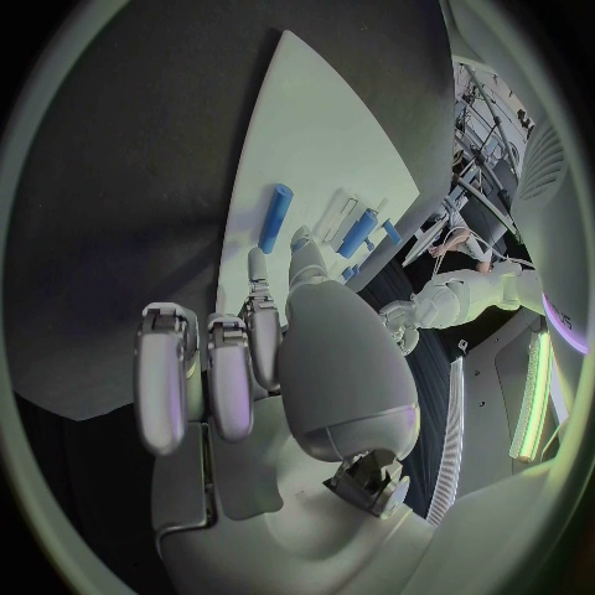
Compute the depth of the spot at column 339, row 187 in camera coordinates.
Around 6.0 inches.
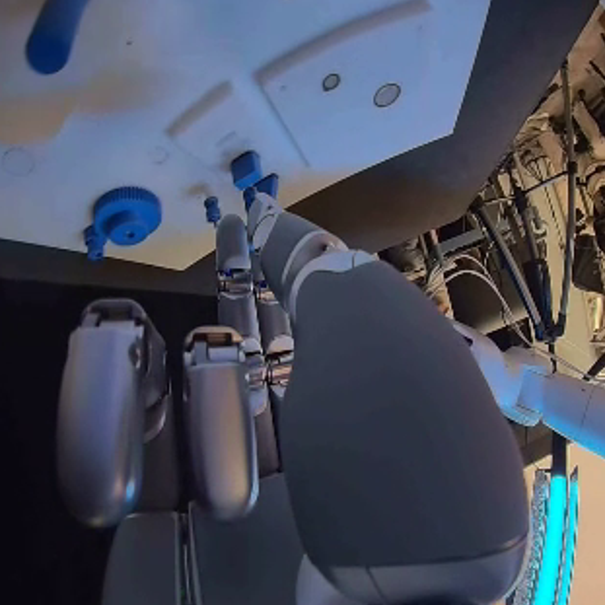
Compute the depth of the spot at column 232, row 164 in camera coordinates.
Around 7.6 inches.
